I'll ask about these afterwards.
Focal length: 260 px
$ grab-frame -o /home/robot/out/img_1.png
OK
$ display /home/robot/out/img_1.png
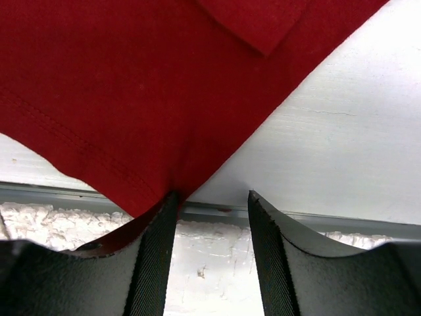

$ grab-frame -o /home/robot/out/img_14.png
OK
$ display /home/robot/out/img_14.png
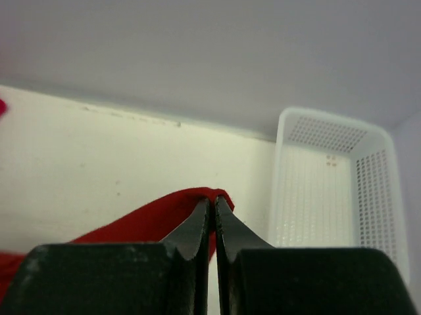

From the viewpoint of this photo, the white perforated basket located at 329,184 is 62.8 cm away.
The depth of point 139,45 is 48.0 cm.
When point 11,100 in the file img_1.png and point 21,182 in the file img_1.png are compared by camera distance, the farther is point 21,182 in the file img_1.png.
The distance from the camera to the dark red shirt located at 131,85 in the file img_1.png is 11.9 cm.
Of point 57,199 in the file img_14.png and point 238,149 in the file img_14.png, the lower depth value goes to point 57,199 in the file img_14.png.
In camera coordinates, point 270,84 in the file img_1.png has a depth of 11.7 cm.
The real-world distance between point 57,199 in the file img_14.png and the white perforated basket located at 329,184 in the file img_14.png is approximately 61.6 cm.
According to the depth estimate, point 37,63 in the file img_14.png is 56.1 cm from the camera.
